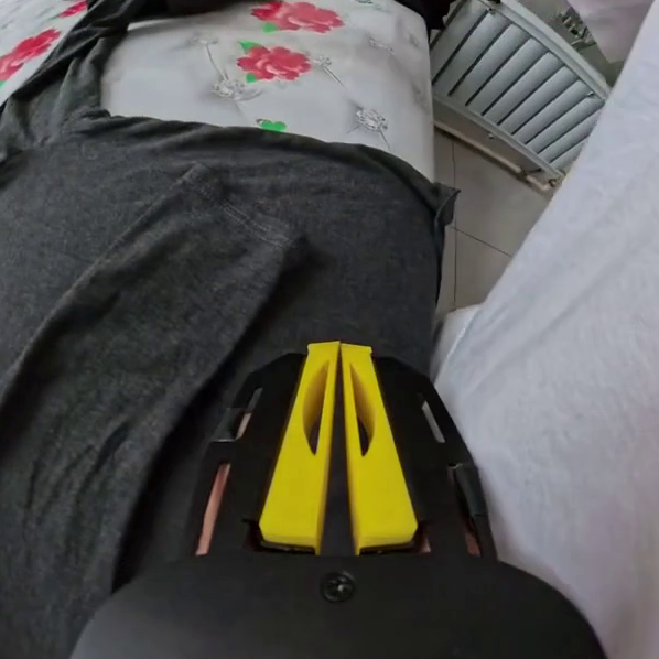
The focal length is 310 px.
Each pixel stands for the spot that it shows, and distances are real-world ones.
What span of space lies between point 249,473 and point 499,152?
204.3 centimetres

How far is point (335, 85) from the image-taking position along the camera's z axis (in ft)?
0.881

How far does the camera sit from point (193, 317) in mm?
175

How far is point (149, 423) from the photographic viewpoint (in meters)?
0.153

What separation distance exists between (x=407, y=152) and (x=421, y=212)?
0.069m

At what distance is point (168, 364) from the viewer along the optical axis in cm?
16.4

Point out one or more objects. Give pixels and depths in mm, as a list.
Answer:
- gray lettered long sleeve (142, 337): 165 mm

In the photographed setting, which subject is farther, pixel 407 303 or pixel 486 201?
pixel 486 201

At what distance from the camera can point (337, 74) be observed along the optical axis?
27.6 cm

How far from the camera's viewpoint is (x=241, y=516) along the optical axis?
0.198ft

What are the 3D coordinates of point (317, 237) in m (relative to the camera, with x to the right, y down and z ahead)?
(-0.008, -0.063, 0.209)

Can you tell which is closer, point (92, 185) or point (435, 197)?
point (92, 185)

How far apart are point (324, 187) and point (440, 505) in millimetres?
218

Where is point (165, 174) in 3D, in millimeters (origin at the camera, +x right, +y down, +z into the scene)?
(-118, -112, 192)

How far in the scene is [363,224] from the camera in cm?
22.2

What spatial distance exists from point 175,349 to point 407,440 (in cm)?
14.3

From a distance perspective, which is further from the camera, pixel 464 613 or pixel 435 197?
pixel 435 197

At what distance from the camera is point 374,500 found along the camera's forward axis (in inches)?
2.54
